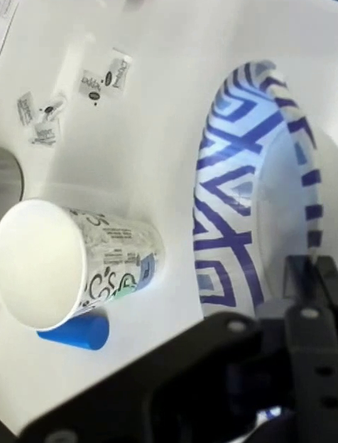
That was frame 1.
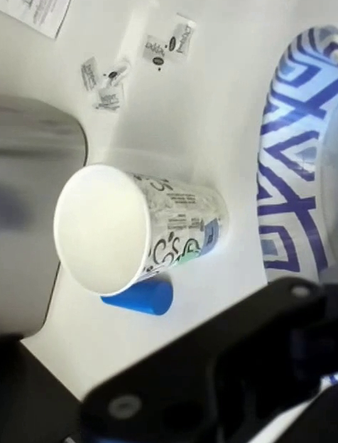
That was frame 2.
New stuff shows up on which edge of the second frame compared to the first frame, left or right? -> Left.
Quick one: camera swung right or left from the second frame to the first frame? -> Right.
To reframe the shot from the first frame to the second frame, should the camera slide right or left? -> Left.
